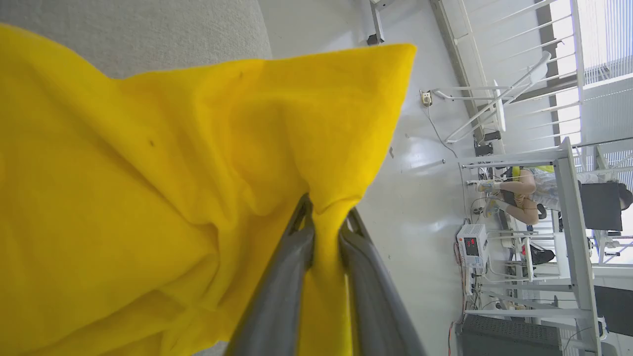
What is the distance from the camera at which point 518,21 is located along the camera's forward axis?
2.396 metres

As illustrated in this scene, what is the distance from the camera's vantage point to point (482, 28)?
2.550 m

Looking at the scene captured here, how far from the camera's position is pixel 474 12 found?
8.084ft

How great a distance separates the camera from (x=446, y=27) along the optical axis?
8.486ft

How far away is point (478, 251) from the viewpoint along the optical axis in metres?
2.129

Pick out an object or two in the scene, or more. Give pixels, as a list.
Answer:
- grey table [149, 29]
- garment [149, 173]
- seated person [524, 188]
